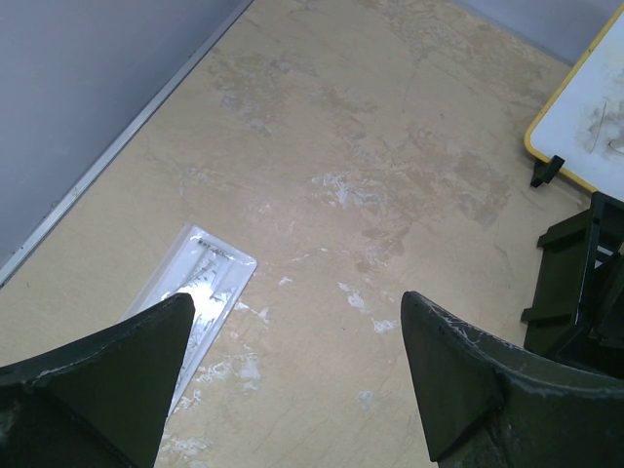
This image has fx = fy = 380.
**Question:** I'd like to know the distance between the spot at pixel (571, 230) and the spot at pixel (28, 129). Use millimetres.
**Answer:** 518 millimeters

**Question:** How much farther away does the spot at pixel (177, 68) sit than the spot at pixel (28, 129) (millimetres)?
**Answer:** 138 millimeters

**Question:** How distant is the spot at pixel (350, 329) from the spot at pixel (108, 49) (millimetres)?
**Answer:** 359 millimeters

**Question:** Please give distance of the spot at pixel (442, 279) from the spot at pixel (177, 68). Use millimetres.
**Answer:** 404 millimeters

**Question:** what is distance of the spot at pixel (108, 49) to the camera
Use millimetres.
**Answer:** 363 millimeters

**Question:** So how far away from us is the spot at pixel (571, 230) in this picture (millimetres)?
**Answer:** 373 millimeters

**Question:** How far away from the viewer does the spot at pixel (350, 329) sit (millimetres)?
**Answer:** 370 millimeters

